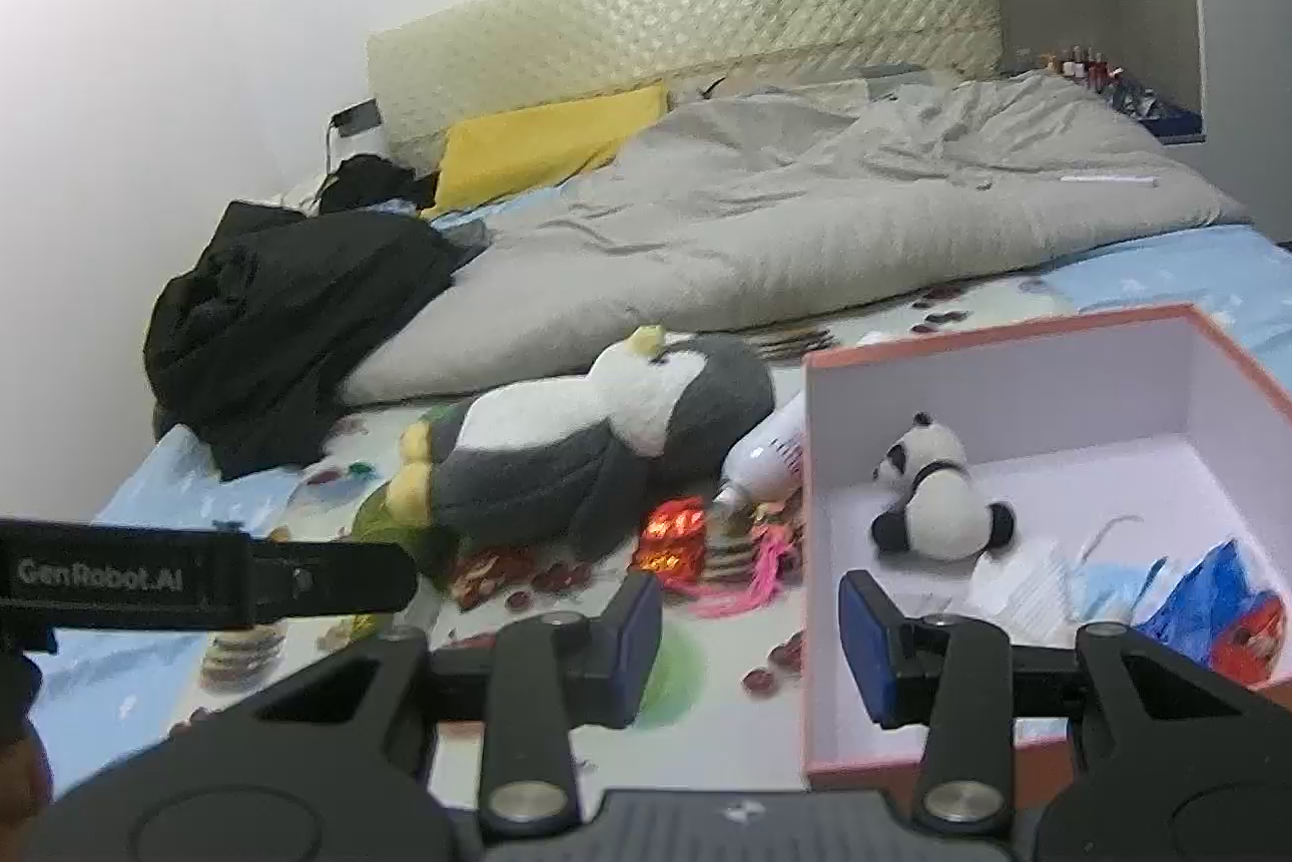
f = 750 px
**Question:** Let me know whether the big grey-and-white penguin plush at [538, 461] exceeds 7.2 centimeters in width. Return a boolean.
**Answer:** True

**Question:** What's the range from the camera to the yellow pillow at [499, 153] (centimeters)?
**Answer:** 177.8 centimeters.

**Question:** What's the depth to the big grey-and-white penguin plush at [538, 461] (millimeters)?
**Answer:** 537 millimeters.

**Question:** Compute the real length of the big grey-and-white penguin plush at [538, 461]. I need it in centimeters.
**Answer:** 30.4 centimeters.

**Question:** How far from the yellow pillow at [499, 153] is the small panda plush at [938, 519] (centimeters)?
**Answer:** 168.7 centimeters.

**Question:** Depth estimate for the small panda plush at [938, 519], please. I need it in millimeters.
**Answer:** 470 millimeters.

